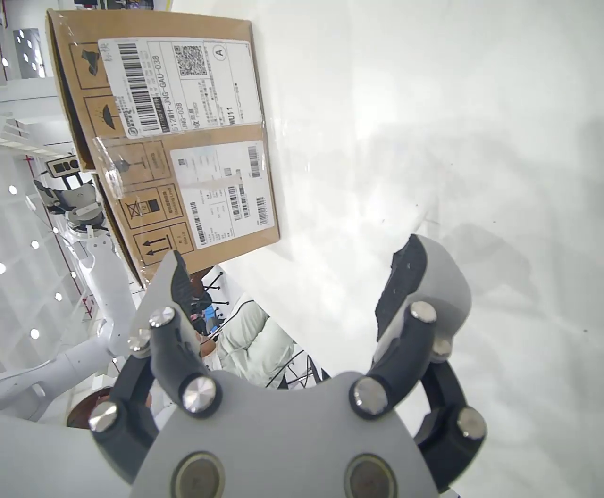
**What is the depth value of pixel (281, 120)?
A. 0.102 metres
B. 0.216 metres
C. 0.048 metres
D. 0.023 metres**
B

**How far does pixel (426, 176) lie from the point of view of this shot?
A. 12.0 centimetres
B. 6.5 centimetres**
A

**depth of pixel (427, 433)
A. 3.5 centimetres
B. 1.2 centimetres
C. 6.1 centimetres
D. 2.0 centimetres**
C

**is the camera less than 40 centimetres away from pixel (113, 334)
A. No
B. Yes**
A

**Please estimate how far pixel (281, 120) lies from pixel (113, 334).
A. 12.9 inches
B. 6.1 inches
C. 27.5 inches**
C

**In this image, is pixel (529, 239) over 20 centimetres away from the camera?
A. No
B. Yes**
A

